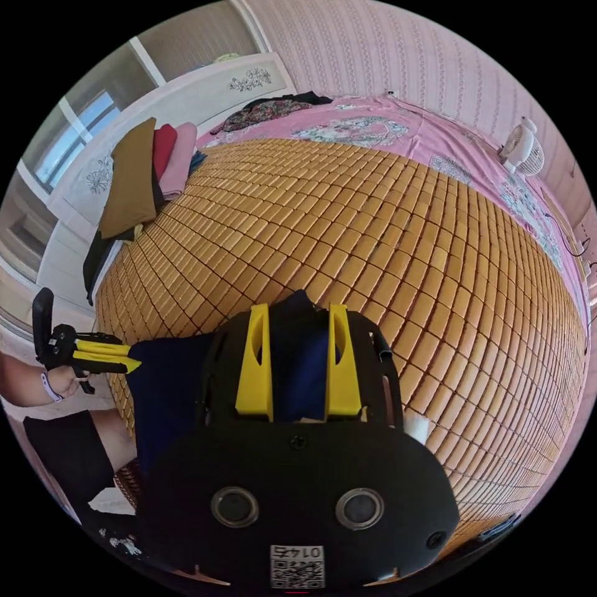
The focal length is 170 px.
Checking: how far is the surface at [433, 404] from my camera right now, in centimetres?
About 12.6 cm
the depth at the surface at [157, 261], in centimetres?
About 28.7 cm
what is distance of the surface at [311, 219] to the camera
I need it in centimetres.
About 23.3 cm
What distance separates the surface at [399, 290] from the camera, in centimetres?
About 17.3 cm
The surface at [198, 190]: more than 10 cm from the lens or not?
Yes
